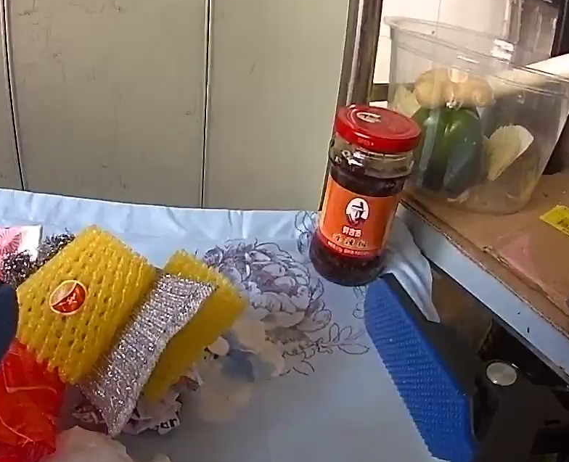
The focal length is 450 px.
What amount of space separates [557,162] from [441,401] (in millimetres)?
606

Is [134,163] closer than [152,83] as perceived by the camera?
No

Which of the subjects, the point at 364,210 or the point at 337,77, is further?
the point at 337,77

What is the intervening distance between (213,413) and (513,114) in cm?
35.7

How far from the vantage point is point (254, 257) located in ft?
1.259

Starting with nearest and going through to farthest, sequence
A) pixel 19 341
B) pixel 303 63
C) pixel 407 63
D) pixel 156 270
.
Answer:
pixel 19 341 → pixel 156 270 → pixel 407 63 → pixel 303 63

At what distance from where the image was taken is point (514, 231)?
39.7cm

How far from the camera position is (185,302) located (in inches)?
8.17

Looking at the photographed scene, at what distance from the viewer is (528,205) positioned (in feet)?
1.465

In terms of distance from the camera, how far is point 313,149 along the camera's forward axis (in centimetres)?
112.5

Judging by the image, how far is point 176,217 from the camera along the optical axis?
40.3 cm

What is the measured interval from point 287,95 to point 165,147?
30.7 centimetres

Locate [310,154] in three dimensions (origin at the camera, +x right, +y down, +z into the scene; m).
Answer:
(0.067, -0.191, 1.129)

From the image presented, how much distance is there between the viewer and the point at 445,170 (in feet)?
1.389

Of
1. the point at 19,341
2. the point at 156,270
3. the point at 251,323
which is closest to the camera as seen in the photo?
the point at 19,341

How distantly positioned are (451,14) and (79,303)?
83.3 centimetres

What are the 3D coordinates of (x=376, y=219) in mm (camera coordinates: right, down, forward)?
(70, -7, 337)

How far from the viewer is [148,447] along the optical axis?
0.746 feet

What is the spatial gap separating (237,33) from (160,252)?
639mm

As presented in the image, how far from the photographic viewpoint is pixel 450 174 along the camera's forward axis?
422mm

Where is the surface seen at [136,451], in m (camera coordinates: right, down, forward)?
(-0.076, 0.129, 0.224)

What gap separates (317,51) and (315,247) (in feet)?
2.412

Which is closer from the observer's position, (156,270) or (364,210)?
(156,270)
